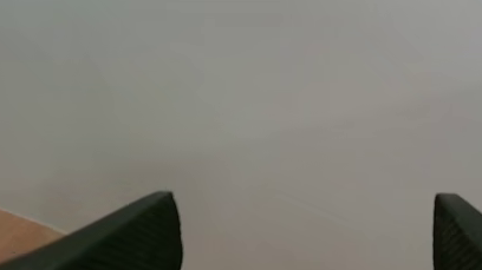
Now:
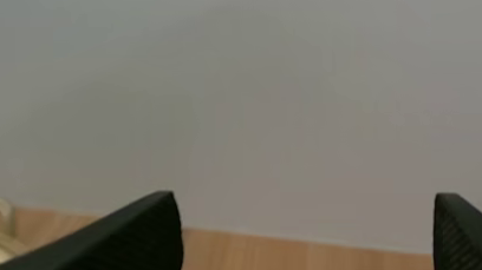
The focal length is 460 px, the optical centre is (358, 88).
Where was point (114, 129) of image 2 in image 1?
hidden
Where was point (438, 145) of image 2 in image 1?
out of view
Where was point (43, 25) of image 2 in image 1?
[112, 120]
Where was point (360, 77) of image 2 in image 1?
[365, 217]
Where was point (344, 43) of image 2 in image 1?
[355, 190]
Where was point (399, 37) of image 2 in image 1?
[404, 197]
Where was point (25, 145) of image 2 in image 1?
[83, 195]
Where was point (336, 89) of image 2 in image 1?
[342, 220]
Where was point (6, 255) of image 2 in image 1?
out of view
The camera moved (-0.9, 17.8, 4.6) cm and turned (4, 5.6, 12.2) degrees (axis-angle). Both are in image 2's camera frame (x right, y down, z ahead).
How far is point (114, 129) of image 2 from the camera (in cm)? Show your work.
Same point in image 1: hidden, so can't triangulate
Depth ≈ 44.1 cm
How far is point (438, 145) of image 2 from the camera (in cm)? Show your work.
Same point in image 1: out of view, so can't triangulate
Depth ≈ 45.6 cm
